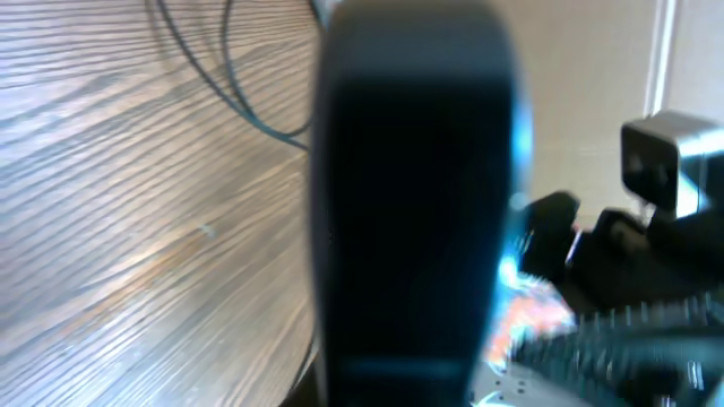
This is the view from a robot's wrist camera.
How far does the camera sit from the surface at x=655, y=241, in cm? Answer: I'd say 19.4 cm.
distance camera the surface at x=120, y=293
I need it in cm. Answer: 25.8 cm, roughly.
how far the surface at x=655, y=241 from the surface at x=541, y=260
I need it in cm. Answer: That's roughly 7.0 cm.
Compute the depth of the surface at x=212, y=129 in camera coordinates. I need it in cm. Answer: It's roughly 32.3 cm from the lens.
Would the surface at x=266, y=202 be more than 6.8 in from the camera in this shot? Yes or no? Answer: Yes.
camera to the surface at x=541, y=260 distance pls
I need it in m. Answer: Estimated at 0.253 m.
